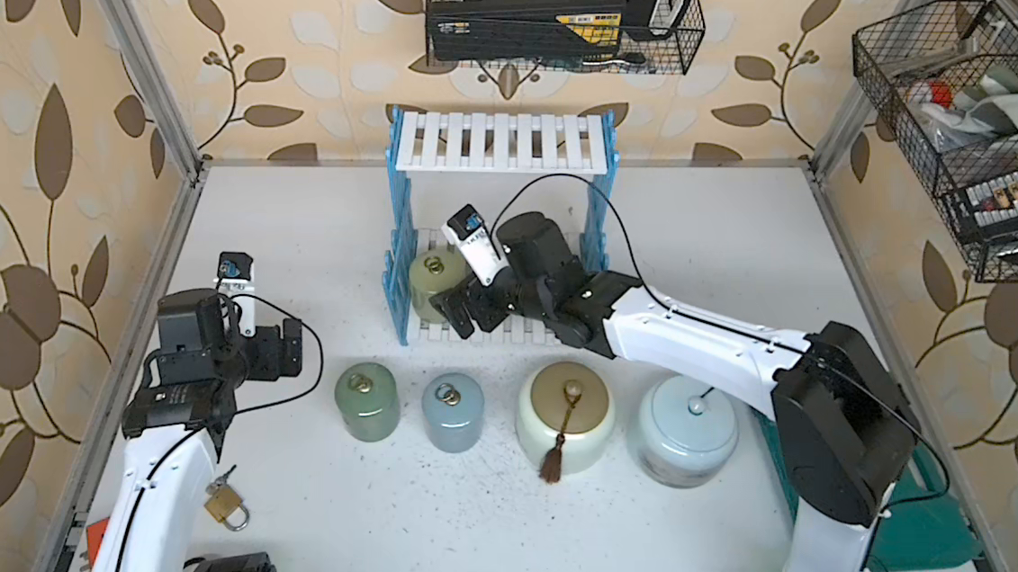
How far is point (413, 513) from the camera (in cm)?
84.4
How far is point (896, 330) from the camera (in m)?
1.06
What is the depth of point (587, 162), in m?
0.85
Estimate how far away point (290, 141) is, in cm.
123.4
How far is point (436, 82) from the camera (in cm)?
113.5
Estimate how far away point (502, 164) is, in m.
0.85
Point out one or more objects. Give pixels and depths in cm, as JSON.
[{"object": "black and yellow tool case", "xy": [657, 6], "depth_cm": 88.4}, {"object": "brass padlock", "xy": [227, 498], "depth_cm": 85.1}]
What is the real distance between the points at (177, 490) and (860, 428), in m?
0.52
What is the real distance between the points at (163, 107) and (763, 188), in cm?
107.0
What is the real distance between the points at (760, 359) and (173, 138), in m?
1.06
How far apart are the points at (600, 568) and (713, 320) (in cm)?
41.1
